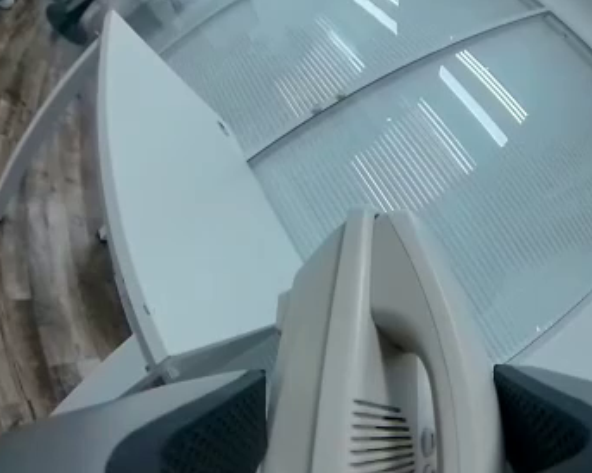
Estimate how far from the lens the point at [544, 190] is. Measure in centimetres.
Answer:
~61.9 centimetres
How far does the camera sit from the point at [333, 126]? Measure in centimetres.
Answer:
~95.4 centimetres
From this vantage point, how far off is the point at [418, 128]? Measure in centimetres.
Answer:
~83.2 centimetres
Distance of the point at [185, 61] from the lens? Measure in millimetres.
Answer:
~1363 millimetres
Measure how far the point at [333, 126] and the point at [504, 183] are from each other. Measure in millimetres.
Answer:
~666 millimetres
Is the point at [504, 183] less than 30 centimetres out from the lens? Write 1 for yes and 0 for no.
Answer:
0
